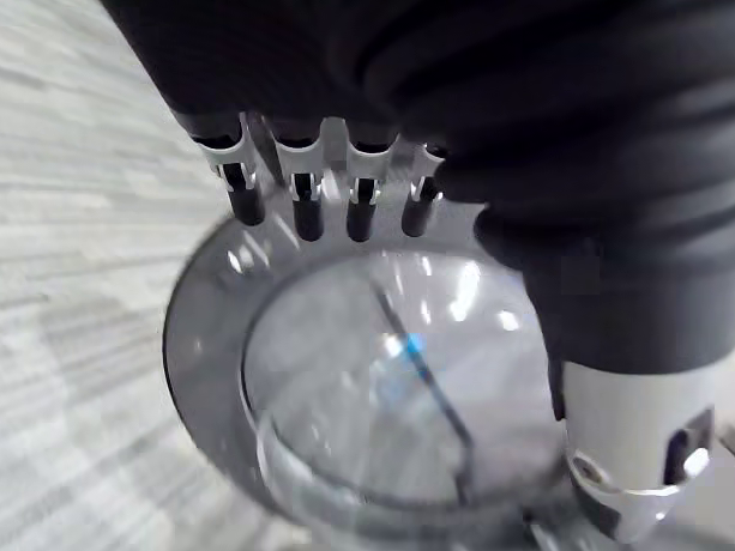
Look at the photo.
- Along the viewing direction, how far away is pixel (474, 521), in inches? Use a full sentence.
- From where the picture was taken, pixel (474, 521) is about 11.5 inches away.
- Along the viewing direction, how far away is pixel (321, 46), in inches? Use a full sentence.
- From where the picture was taken, pixel (321, 46) is about 2.6 inches away.
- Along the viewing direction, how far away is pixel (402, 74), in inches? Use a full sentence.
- From where the picture was taken, pixel (402, 74) is about 2.4 inches away.
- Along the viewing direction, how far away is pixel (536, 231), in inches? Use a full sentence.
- From where the picture was taken, pixel (536, 231) is about 3.0 inches away.
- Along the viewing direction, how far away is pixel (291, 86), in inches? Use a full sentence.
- From where the picture was taken, pixel (291, 86) is about 3.0 inches away.
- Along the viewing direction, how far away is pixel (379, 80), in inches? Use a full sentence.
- From where the picture was taken, pixel (379, 80) is about 2.6 inches away.
